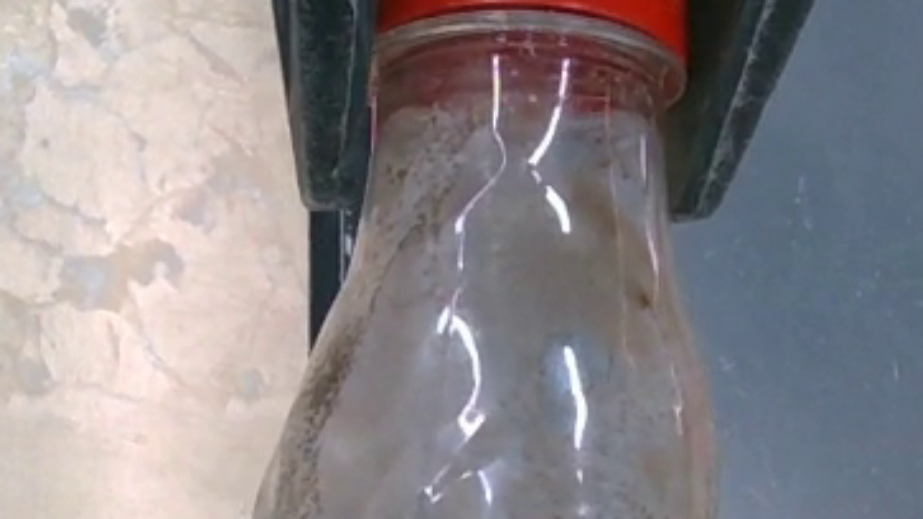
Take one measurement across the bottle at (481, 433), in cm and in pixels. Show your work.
Physical size ≈ 4.5 cm
Edge pixels: (283, 433), (710, 433)
Size in pixels = 710 - 283 = 427 px
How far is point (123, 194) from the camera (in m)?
0.454
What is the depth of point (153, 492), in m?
0.413
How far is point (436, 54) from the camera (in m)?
0.115
